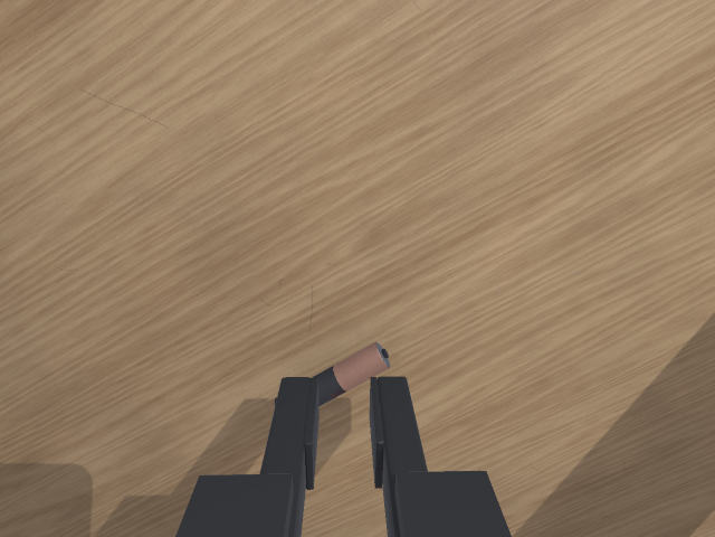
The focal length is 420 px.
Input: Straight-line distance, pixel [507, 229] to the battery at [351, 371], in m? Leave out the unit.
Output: 0.073
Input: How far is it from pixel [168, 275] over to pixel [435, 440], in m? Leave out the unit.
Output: 0.121
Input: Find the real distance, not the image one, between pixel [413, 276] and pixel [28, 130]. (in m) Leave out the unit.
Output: 0.128
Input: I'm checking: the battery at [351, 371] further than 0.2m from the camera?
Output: no
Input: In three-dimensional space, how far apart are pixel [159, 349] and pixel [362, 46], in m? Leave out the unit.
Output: 0.123
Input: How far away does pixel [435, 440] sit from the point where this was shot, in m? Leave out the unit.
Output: 0.170
